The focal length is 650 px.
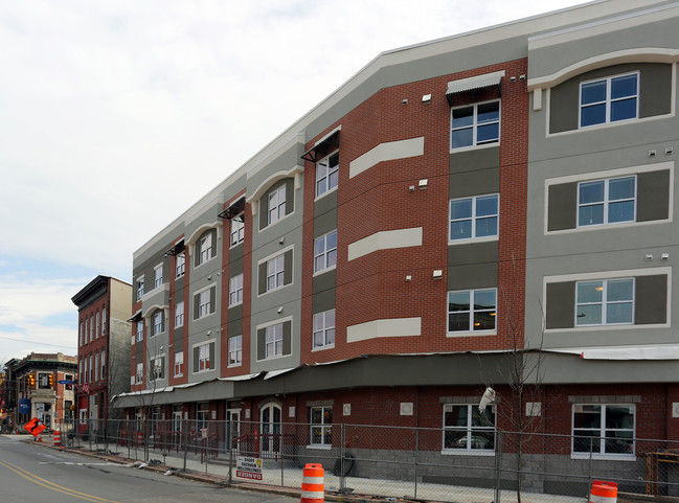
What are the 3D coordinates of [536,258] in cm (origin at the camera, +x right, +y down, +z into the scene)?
(605, 23, 1992)

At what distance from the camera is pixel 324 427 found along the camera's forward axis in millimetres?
24984

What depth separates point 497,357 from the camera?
1966 centimetres

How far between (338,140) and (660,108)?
11.4 meters

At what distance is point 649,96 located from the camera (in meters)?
18.8

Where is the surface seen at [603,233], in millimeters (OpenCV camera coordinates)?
(7780, -525, 19109)

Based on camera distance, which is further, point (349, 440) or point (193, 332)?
point (193, 332)

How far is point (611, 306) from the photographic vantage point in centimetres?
1883

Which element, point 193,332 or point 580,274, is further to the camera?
point 193,332

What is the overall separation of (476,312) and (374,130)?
7.39 metres

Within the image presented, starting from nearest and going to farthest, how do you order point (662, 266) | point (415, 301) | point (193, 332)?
1. point (662, 266)
2. point (415, 301)
3. point (193, 332)

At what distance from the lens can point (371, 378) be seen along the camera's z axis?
21203mm

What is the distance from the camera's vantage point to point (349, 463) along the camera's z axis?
70.3ft

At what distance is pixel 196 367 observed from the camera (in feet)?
124

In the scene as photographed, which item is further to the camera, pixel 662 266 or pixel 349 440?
pixel 349 440

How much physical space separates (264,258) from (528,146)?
14.7m

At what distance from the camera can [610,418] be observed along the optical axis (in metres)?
18.6

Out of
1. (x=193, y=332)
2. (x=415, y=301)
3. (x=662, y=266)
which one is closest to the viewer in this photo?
(x=662, y=266)

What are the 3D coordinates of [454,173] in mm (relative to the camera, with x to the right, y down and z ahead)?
(3807, -2596, 21422)

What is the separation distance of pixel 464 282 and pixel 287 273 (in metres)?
10.0

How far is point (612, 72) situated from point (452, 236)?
6.90 meters

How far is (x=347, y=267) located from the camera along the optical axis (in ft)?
78.5

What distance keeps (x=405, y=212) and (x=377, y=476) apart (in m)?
8.71
